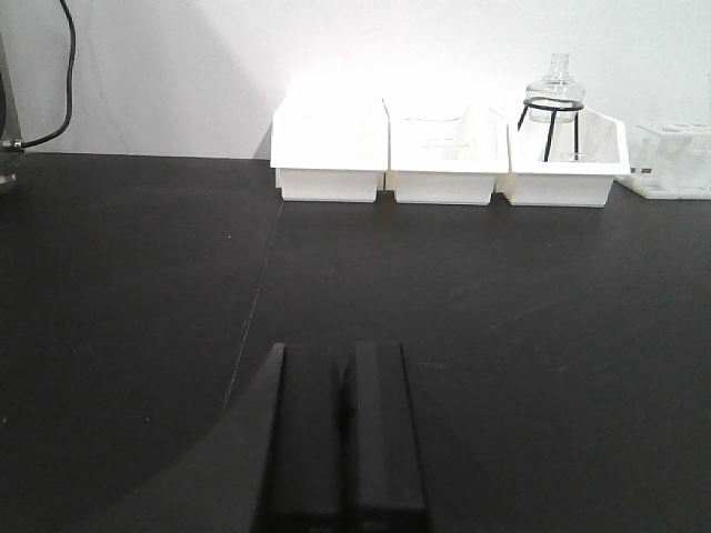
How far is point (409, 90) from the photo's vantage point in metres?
0.875

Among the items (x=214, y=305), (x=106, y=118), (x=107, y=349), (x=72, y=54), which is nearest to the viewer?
(x=107, y=349)

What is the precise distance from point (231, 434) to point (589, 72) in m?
0.930

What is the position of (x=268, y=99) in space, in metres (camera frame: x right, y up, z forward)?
(-0.114, 0.230, 0.877)

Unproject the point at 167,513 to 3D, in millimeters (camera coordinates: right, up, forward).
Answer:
(-20, -31, 64)

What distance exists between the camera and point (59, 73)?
856 millimetres

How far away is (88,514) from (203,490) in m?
0.267

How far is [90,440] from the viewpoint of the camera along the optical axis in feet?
1.095

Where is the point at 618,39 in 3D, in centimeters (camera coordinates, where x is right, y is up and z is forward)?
(42.7, 31.3, 84.4)

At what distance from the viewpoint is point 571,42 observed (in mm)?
845

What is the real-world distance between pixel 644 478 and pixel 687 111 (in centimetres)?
77.8

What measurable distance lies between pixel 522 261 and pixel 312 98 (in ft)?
1.472

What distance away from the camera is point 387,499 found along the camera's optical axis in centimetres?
7.2

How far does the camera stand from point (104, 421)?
348mm

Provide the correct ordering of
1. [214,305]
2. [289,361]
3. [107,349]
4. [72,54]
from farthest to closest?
[72,54] > [214,305] > [107,349] > [289,361]

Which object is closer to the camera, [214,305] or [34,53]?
[214,305]

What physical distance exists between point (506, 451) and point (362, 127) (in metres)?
0.558

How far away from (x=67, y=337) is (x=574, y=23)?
805 mm

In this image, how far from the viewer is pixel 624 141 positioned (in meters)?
0.716

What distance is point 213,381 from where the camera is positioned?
15.23 inches

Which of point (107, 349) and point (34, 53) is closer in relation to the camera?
point (107, 349)

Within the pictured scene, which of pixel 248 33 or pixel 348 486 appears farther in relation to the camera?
pixel 248 33

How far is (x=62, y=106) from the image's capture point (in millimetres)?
878
